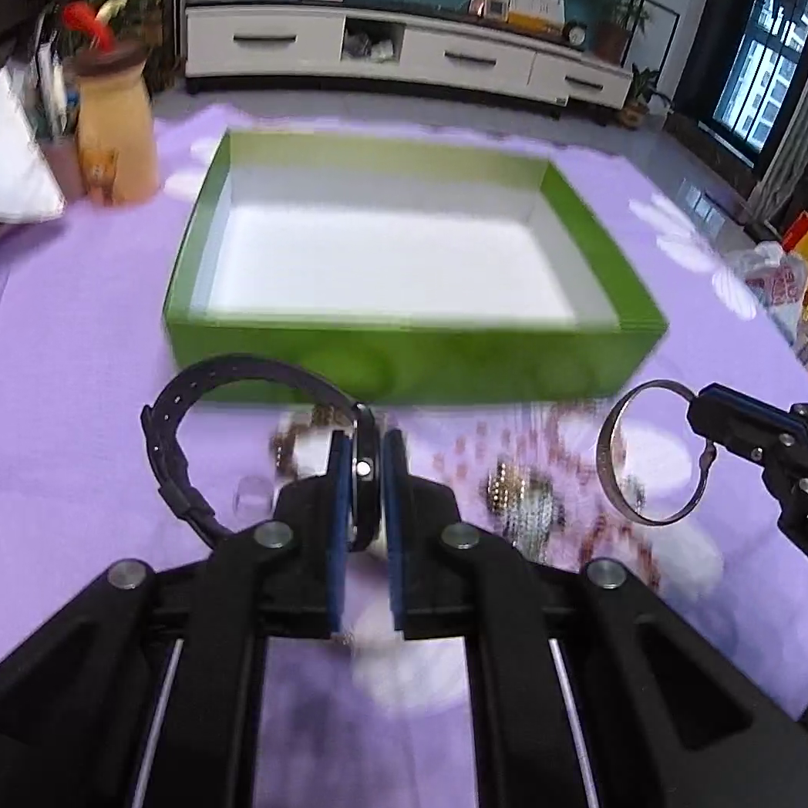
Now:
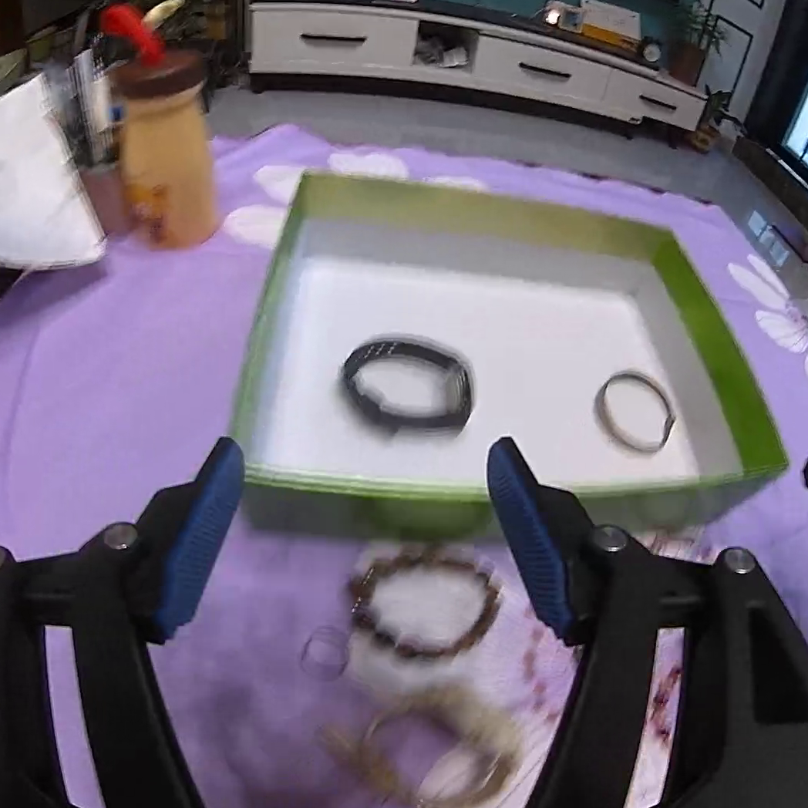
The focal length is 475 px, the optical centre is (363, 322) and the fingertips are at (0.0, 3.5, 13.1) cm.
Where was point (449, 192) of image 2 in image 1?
[353, 140]
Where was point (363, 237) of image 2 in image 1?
[280, 181]
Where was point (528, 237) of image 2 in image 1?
[426, 175]
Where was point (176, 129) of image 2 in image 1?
[124, 103]
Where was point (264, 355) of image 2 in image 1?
[195, 249]
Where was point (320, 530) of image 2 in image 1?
[246, 399]
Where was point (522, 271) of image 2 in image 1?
[424, 205]
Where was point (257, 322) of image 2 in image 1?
[189, 226]
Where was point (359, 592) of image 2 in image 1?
[281, 446]
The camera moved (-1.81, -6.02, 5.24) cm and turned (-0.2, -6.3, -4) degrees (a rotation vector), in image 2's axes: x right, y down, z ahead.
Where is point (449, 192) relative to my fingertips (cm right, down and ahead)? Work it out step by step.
In image 1: (353, 140)
Lens distortion: too large to triangulate
Depth ≈ 29.6 cm
Right of the camera ≈ 5.6 cm
Down from the camera ≈ -8.4 cm
Offset = (right, down, depth) - fingertips = (5.6, -8.4, 29.6) - (0.0, 3.5, 13.1) = (5.6, -11.9, 16.5) cm
If I closed now, would that point be between the fingertips? no
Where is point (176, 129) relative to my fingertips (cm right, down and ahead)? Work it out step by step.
In image 1: (124, 103)
Lens distortion: too large to triangulate
Depth ≈ 28.2 cm
Right of the camera ≈ -12.5 cm
Down from the camera ≈ -12.9 cm
Offset = (right, down, depth) - fingertips = (-12.5, -12.9, 28.2) - (0.0, 3.5, 13.1) = (-12.5, -16.4, 15.1) cm
If I closed now, would that point be between the fingertips? no
